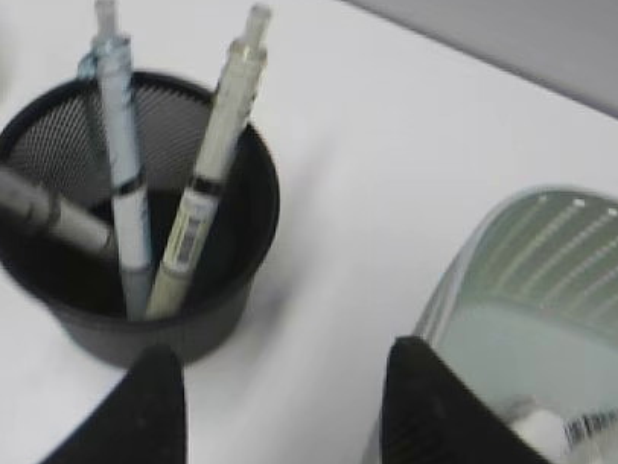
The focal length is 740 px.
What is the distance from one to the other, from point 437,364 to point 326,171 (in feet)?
0.750

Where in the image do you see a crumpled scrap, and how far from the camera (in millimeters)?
(562,432), 306 millimeters

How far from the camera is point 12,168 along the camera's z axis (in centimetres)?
21.9

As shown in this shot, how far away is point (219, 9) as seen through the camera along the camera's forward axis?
1.156 ft

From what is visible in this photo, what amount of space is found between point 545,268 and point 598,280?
0.020 meters

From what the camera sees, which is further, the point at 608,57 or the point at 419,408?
the point at 608,57

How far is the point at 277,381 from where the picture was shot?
29.7cm

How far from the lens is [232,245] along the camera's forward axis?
0.931 feet

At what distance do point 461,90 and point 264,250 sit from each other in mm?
184

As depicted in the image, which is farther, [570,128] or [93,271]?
[570,128]

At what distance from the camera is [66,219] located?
0.710 feet

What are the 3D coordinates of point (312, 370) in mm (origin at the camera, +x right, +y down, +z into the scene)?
(2, 56, 301)

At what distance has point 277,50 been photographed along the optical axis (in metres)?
0.348

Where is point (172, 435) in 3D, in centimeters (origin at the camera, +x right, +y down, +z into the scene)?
(-1.9, 2.9, 10.4)

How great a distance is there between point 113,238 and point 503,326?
0.168m

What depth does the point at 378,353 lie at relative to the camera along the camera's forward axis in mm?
308

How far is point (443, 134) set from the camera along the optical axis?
347 mm

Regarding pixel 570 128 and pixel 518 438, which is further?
pixel 570 128
